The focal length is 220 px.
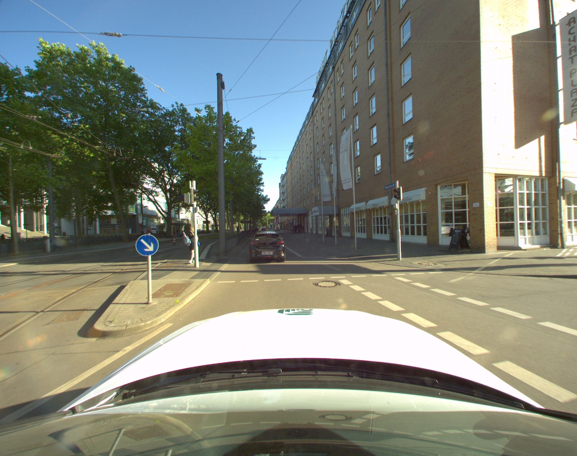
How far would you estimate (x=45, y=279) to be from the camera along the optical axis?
7045 mm

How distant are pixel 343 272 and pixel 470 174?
29.9 feet

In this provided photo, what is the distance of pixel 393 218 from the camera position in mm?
17223

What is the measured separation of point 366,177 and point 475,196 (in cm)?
1122

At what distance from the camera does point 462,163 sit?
11447 mm

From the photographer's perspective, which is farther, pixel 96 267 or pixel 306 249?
pixel 306 249

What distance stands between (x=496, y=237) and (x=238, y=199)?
25468 mm

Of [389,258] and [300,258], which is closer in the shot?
[389,258]

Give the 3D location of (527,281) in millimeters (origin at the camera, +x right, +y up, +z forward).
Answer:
(6397, -1481, 5875)

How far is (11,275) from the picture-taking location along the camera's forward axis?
810 cm

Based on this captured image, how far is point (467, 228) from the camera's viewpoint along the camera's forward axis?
38.9 ft

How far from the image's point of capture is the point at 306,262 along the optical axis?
384 inches

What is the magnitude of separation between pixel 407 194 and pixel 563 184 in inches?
299

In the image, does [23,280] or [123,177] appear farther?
[123,177]

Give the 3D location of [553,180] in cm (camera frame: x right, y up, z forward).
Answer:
(1434, 251, 1184)

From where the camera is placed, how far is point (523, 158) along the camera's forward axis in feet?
36.6

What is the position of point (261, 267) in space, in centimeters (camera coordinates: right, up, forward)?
(-121, -159, 846)

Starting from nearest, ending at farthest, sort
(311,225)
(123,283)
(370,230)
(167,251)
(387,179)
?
(123,283) → (167,251) → (387,179) → (370,230) → (311,225)

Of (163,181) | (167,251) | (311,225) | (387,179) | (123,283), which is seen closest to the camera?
(123,283)

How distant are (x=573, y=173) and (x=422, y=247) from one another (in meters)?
9.05

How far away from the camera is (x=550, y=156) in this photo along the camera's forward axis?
38.8ft

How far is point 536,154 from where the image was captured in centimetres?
1148

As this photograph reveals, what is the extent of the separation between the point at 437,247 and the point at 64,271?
17.9m
